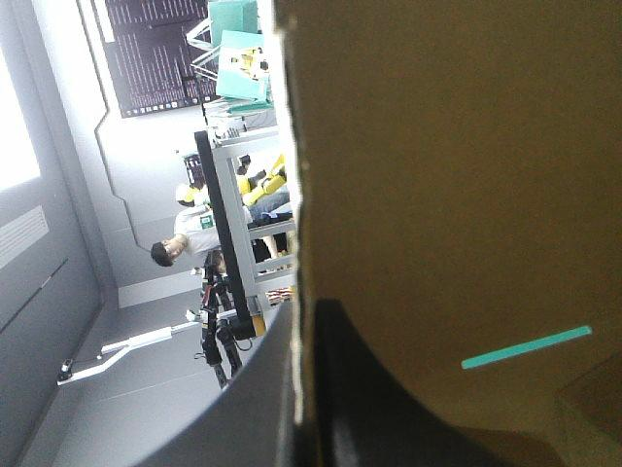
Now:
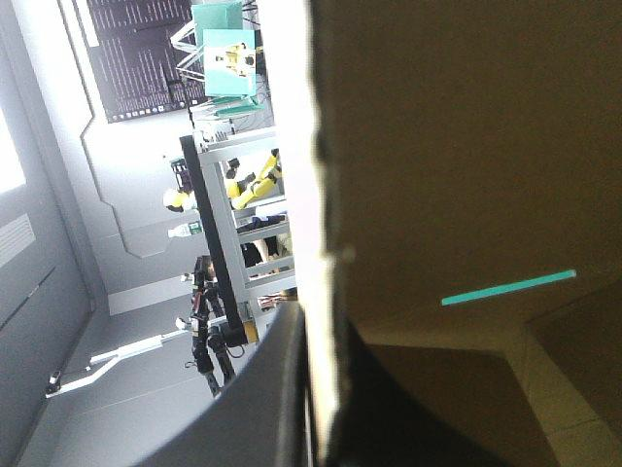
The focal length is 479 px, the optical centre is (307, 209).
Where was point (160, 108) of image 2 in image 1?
[174, 104]
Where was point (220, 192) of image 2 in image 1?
[232, 187]
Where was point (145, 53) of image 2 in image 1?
[160, 50]
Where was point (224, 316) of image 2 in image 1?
[232, 310]
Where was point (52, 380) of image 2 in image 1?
[64, 368]
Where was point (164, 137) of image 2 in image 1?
[177, 133]
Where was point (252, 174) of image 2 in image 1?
[263, 171]
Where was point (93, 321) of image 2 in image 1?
[103, 313]
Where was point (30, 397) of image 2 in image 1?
[41, 385]
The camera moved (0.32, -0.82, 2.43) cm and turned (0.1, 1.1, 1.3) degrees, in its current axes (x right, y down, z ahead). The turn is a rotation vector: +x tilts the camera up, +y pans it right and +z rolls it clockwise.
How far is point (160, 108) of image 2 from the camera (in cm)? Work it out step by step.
In image 1: (174, 104)
Lens distortion: small
With the camera's turn undone = (174, 104) rotated by (-0.1, -1.1, -1.3) degrees = (162, 107)
Disparity in x = 162 - 160 = 2 px, too small to triangulate
Depth ~ 506.8 cm
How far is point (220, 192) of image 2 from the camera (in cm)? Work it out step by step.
In image 1: (232, 187)
Lens distortion: small
With the camera's turn undone = (232, 187) rotated by (-0.1, -1.1, -1.3) degrees = (222, 190)
Disparity in x = 222 - 220 = 2 px, too small to triangulate
Depth ~ 176.2 cm
